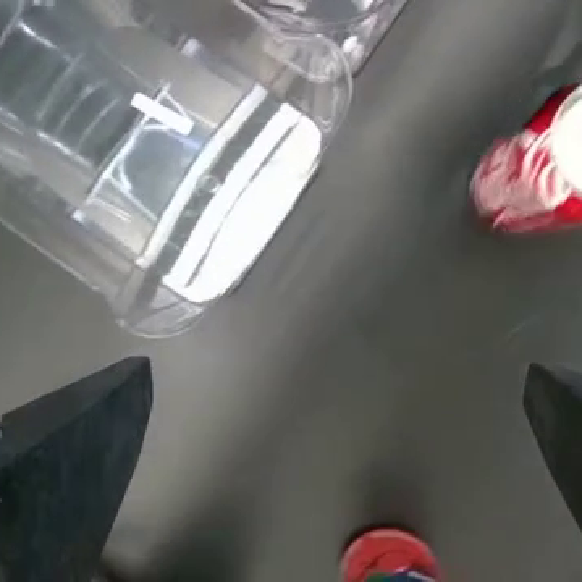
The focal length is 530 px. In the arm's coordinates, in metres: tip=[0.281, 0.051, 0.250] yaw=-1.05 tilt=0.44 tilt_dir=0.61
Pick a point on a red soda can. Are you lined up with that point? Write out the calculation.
Red soda can: at (565, 177)
Spot straight below the gripper: (322, 357)
Gap right in the image ≈ 0.106 m
Gap up in the image ≈ 0.082 m
Image right, in the arm's axes = (cos(yaw), sin(yaw)) = (cos(-1.05), sin(-1.05)) = (0.498, -0.867)
Image up, in the arm's axes = (-sin(yaw), cos(yaw)) = (0.867, 0.498)
Move = gap right · image right + gap up · image up = 0.106 · (0.498, -0.867) + 0.082 · (0.867, 0.498) = (0.124, -0.051) m
New position = tip + move = (0.281, 0.051) + (0.124, -0.051) = (0.405, 0.000) m
Length of the move = √(0.124² + (-0.051)²) = 0.134 m
Lined up (within 0.02 m)? 0.134 ≥ 0.02, so no
